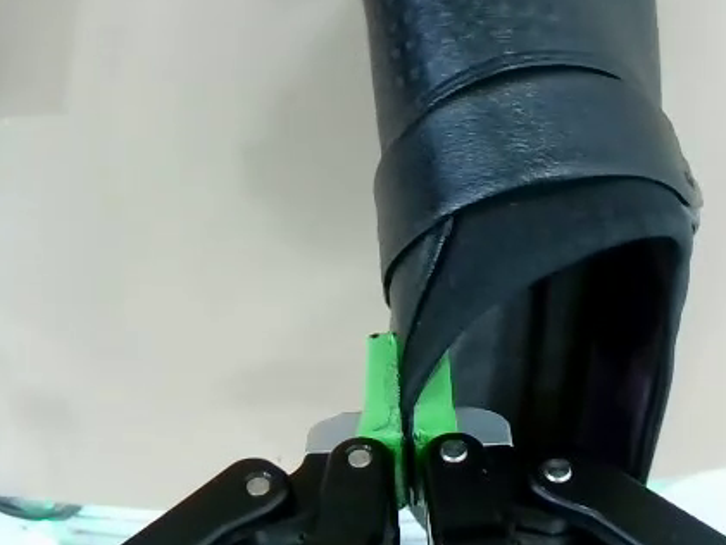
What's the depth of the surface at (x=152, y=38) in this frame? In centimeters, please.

26.4

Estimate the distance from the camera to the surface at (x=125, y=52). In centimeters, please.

26.8

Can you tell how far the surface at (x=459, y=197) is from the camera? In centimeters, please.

10.8

